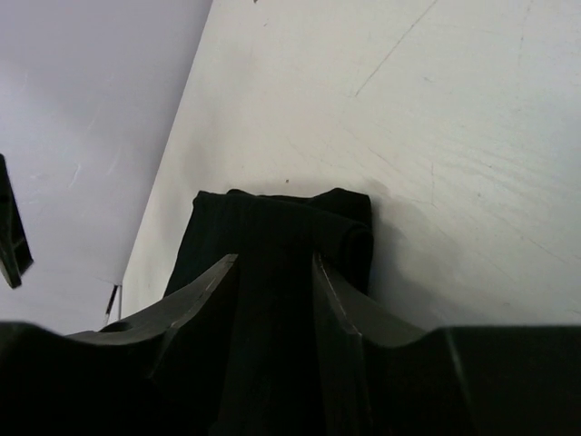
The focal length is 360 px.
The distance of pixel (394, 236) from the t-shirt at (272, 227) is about 0.074 m.
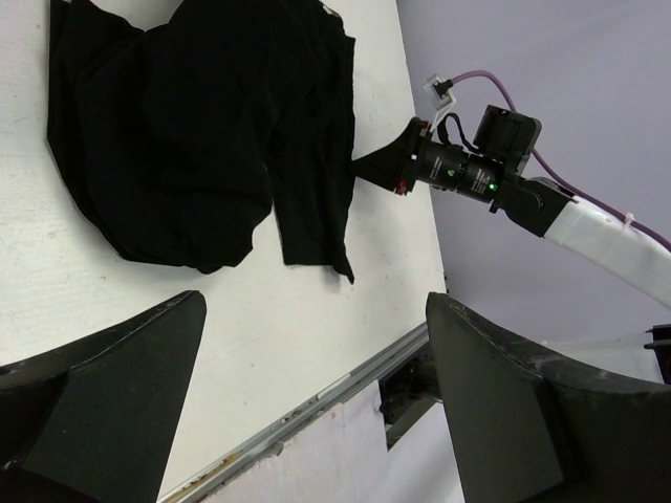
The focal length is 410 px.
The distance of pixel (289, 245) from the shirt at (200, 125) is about 0.189 m.
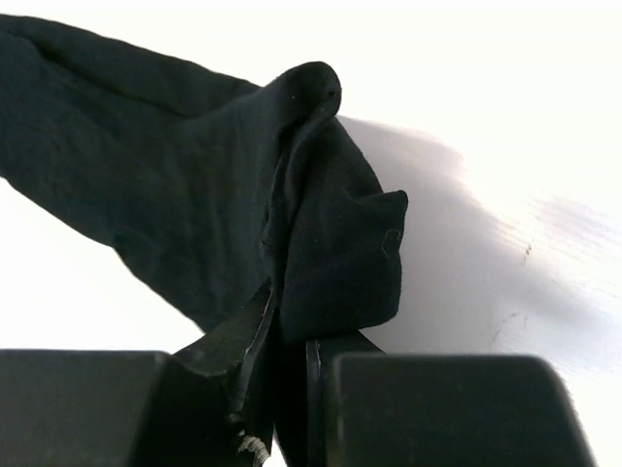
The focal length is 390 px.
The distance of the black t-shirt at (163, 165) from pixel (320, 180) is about 0.241 m.
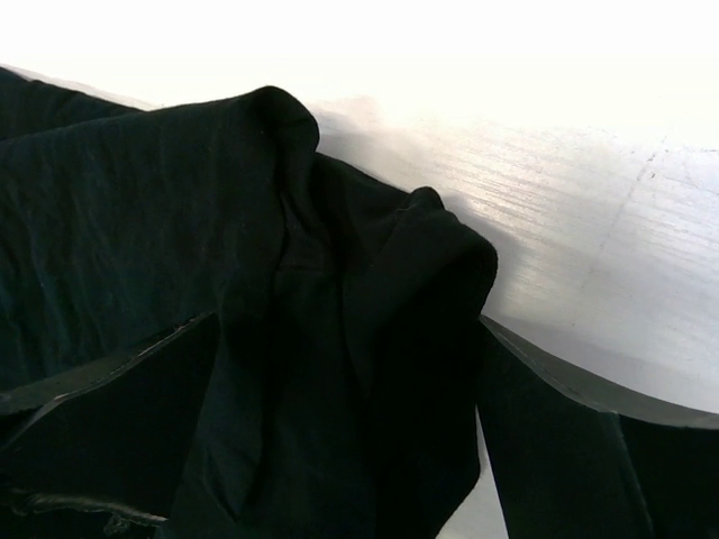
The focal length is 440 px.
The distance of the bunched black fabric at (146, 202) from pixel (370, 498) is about 0.127 m.
